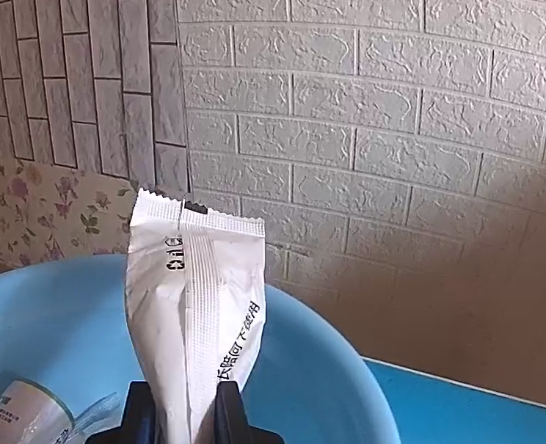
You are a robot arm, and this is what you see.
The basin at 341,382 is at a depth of 177 millimeters.
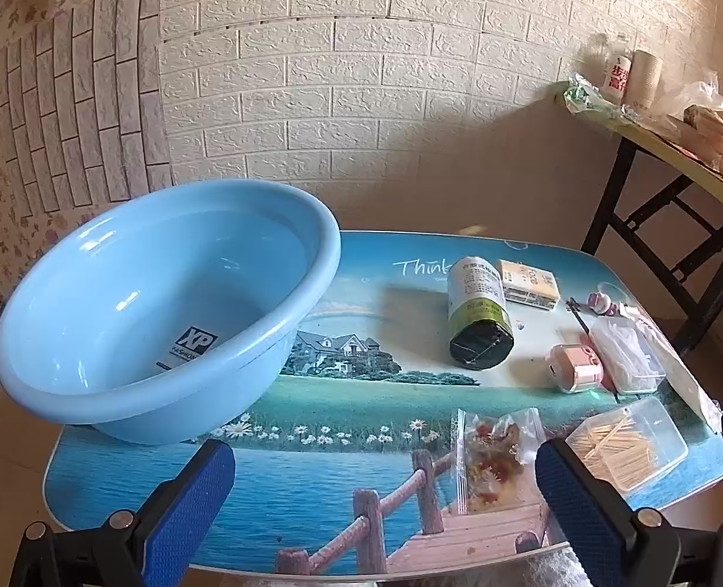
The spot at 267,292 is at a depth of 292 millimeters.
